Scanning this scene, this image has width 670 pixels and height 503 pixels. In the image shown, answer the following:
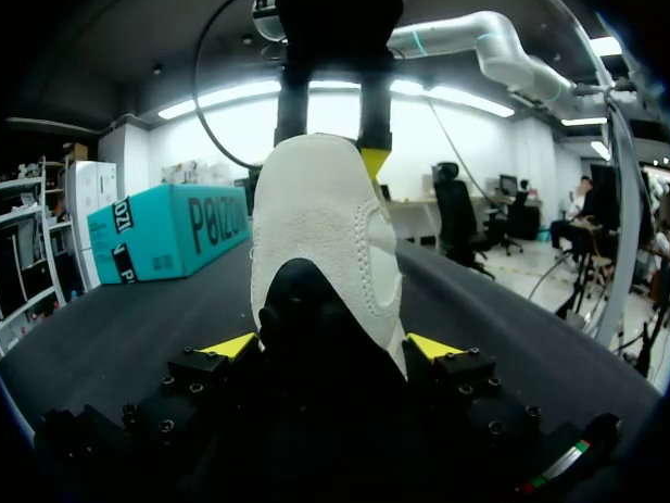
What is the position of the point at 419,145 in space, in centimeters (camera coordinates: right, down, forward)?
(130.3, -163.9, 309.6)

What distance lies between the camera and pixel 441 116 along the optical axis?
304.9cm

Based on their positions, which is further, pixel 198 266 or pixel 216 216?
pixel 216 216

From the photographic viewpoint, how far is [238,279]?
0.298 metres

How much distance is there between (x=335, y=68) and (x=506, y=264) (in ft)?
9.731

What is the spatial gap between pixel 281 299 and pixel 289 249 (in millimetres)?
21

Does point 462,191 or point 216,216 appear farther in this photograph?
point 462,191

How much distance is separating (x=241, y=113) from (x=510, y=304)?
11.909 feet

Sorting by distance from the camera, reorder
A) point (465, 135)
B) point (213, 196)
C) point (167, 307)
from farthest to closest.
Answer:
1. point (465, 135)
2. point (213, 196)
3. point (167, 307)

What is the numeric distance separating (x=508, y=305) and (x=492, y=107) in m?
4.518

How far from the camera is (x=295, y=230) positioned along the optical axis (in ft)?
0.298

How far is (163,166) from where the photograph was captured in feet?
9.011

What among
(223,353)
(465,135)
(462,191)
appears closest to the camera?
(223,353)

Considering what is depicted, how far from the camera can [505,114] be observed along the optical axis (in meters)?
2.887

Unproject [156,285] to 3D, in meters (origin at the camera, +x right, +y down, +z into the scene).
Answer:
(-0.294, 0.055, 0.293)

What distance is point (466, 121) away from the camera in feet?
10.173

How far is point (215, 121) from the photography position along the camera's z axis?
2.694 metres

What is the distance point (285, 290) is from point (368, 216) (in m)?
0.047

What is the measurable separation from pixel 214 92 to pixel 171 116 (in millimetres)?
900

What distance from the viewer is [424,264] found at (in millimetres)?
288

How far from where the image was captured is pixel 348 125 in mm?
2941

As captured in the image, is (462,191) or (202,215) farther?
(462,191)

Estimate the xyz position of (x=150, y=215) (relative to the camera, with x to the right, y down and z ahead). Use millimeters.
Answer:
(-305, -61, 286)
